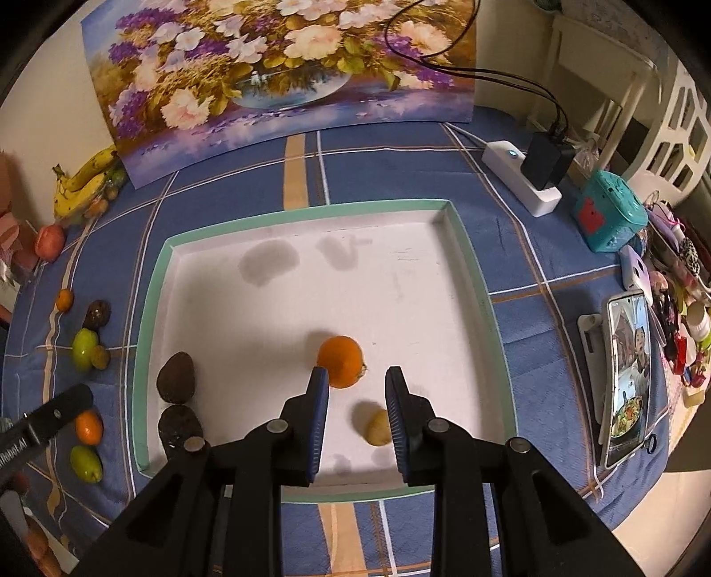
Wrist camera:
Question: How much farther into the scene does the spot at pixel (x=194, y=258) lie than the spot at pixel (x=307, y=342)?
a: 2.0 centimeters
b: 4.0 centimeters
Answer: b: 4.0 centimeters

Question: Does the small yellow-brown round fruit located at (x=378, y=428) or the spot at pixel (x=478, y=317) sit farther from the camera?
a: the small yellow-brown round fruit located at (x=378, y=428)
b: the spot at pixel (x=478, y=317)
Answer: b: the spot at pixel (x=478, y=317)

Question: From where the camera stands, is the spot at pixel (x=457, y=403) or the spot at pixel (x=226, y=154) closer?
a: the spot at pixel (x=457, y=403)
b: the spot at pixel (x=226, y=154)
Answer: a: the spot at pixel (x=457, y=403)

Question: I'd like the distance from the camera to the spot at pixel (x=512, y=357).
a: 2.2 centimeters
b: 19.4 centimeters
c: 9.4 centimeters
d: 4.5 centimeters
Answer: b: 19.4 centimeters

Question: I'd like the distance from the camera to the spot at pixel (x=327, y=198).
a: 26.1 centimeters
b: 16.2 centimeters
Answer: a: 26.1 centimeters

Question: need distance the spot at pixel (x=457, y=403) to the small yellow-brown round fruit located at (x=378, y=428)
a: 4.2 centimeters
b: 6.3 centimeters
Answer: b: 6.3 centimeters

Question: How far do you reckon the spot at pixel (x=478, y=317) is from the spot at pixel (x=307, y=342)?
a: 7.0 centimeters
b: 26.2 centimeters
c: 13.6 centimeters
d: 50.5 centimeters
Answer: c: 13.6 centimeters

